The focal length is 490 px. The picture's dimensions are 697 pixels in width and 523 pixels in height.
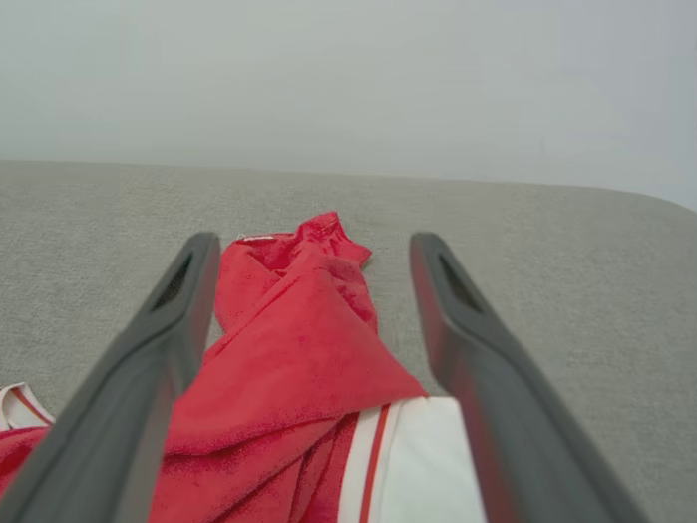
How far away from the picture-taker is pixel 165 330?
8.3cm

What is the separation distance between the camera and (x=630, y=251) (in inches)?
16.26

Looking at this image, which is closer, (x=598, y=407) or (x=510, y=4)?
(x=598, y=407)

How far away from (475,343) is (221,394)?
0.165m

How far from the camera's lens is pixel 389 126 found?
0.629m

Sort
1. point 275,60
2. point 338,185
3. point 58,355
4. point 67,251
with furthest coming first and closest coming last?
1. point 275,60
2. point 338,185
3. point 67,251
4. point 58,355

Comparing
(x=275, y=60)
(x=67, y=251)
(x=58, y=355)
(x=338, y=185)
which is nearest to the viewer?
(x=58, y=355)

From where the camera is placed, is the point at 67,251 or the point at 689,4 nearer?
the point at 67,251

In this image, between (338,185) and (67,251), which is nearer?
(67,251)

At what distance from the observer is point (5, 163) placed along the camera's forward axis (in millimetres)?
502

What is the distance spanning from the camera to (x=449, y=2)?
544 mm

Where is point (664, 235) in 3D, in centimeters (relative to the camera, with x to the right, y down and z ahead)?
(27.4, -2.4, 44.3)

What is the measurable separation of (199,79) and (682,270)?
54.6 cm

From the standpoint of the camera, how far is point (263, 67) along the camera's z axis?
58.5 cm

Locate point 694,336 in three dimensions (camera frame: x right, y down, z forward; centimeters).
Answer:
(22.7, 4.9, 34.0)

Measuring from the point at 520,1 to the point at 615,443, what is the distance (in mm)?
477

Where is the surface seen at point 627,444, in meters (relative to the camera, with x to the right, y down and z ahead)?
(0.145, 0.095, 0.271)

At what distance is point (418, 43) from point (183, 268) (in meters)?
0.552

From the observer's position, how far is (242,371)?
0.231m

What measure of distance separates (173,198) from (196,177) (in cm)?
5.0

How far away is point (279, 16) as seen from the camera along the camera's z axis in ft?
1.807

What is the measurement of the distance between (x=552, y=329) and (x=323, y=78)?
1.348 feet

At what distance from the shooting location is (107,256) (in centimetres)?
35.2
